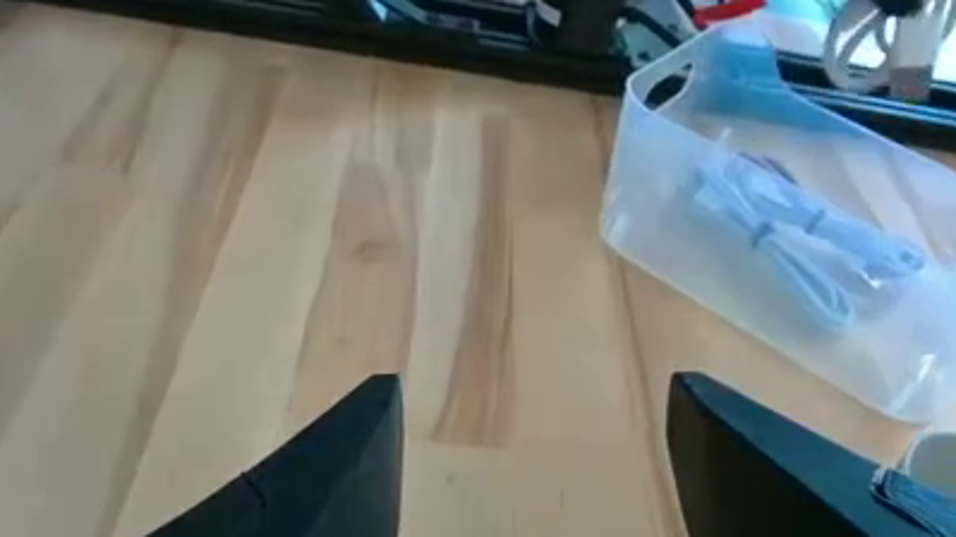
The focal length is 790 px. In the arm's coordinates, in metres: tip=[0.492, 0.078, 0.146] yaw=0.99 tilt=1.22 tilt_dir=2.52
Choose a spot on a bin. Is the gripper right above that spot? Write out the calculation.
Bin: pixel (844, 238)
Where the gripper would land: below the picture
Error right in the picture ≈ 0.144 m
Error up in the picture ≈ 0.173 m
Picture right, in the arm's axes = (cos(yaw), sin(yaw)) = (cos(0.99), sin(0.99)) = (0.549, 0.836)
Picture up, in the arm's axes = (-sin(yaw), cos(yaw)) = (-0.836, 0.549)
Move = error right × picture right + error up × picture up = 0.144 × (0.549, 0.836) + 0.173 × (-0.836, 0.549) = (-0.066, 0.215) m
Target = tip + move = (0.492, 0.078) + (-0.066, 0.215) = (0.426, 0.293) m
Length of the move = √((-0.066)² + 0.215²) = 0.225 m
Lined up (within 0.02 m)? 0.225 ≥ 0.02, so no
